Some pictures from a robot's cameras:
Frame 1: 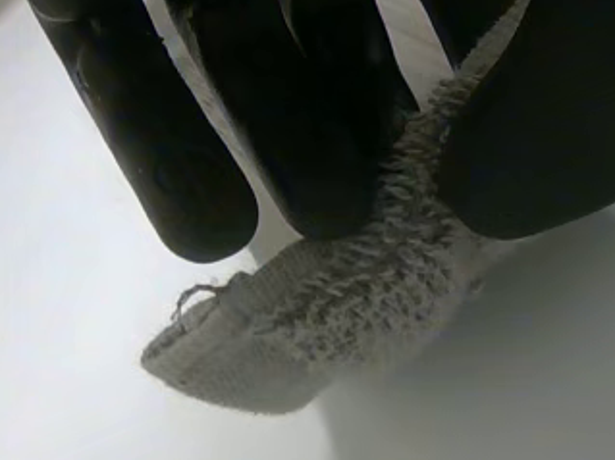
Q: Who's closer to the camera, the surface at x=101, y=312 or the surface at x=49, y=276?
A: the surface at x=101, y=312
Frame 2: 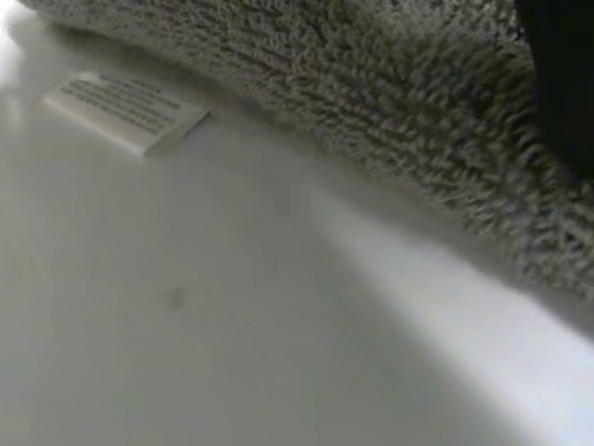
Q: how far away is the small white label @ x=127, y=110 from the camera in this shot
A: about 26.8 centimeters
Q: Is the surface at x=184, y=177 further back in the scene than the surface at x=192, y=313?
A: yes
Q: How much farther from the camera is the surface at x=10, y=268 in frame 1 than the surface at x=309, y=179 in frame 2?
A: 13.1 centimeters
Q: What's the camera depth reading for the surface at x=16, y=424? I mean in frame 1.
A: about 29.0 centimeters
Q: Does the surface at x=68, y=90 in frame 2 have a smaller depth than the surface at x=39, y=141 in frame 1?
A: yes
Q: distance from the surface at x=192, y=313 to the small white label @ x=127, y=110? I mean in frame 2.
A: about 10.9 centimeters
